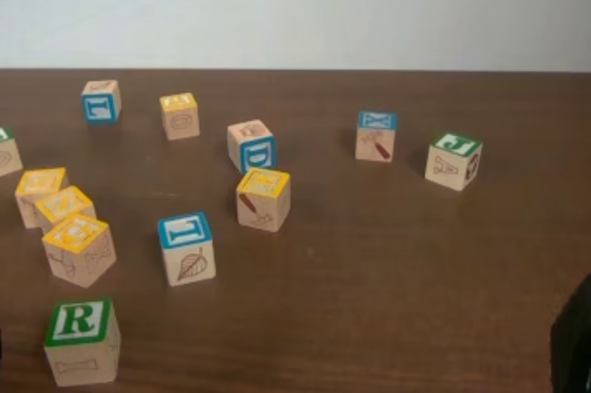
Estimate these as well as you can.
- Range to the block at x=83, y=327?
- Approximately 27.4 cm
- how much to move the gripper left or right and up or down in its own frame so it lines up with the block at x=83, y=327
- Left by 8.5 cm; down by 13.3 cm
